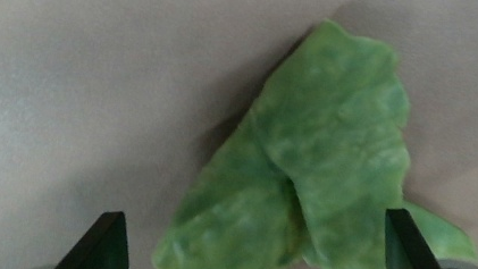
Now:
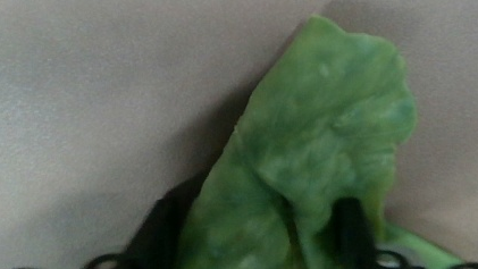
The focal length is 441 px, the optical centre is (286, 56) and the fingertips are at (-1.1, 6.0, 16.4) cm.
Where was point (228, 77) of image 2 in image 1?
[233, 65]
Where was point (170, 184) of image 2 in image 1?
[183, 156]
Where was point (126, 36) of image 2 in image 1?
[146, 29]
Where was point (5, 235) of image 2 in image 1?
[38, 200]
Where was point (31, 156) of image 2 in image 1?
[61, 131]
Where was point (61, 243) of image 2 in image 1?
[87, 208]
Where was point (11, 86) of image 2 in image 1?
[46, 71]
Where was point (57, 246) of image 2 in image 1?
[83, 211]
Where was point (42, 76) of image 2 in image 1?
[72, 63]
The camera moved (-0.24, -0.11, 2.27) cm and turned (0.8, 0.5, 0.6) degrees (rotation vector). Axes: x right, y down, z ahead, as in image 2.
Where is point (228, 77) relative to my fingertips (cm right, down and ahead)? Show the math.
In image 1: (233, 65)
Lens distortion: small
With the camera's turn undone = (233, 65) rotated by (-0.8, -0.5, -0.6) degrees = (229, 72)
Disparity in y = 72 − 77 = -5 px, too small to triangulate
Depth by eye ≈ 14.7 cm
Right of the camera = (x − centre x) × depth ÷ focal length = (228 − 286) × 14.7 ÷ 441 = -1.9 cm
Down from the camera = (y − centre y) × depth ÷ focal length = (77 − 56) × 14.7 ÷ 441 = 0.7 cm
Offset = (right, down, depth) − fingertips = (-1.9, 0.7, 14.7) − (-1.1, 6.0, 16.4) = (-0.8, -5.3, -1.7) cm
Between the fingers? no
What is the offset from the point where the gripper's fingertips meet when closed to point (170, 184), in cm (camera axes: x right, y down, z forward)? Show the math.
In image 1: (183, 156)
Lens distortion: small
With the camera's turn undone = (183, 156) rotated by (-0.8, -0.5, -0.6) degrees = (180, 164)
Disparity in y = 164 − 184 = -20 px
Pixels from centre = 164 − 56 = 108 px
Depth = (focal length × move down − pixels from centre × move ahead) ÷ disparity = (441 × (-0.11) − 108 × 2.27) ÷ (-20) = (-48.51 − 245.16) ÷ (-20) = -293.67 ÷ (-20) = 14.7 cm
Right of the camera = (x − centre x) × depth ÷ focal length = (170 − 286) × 14.7 ÷ 441 = -3.9 cm
Down from the camera = (y − centre y) × depth ÷ focal length = (184 − 56) × 14.7 ÷ 441 = 4.3 cm
Offset = (right, down, depth) − fingertips = (-3.9, 4.3, 14.7) − (-1.1, 6.0, 16.4) = (-2.8, -1.7, -1.7) cm
Between the fingers? no
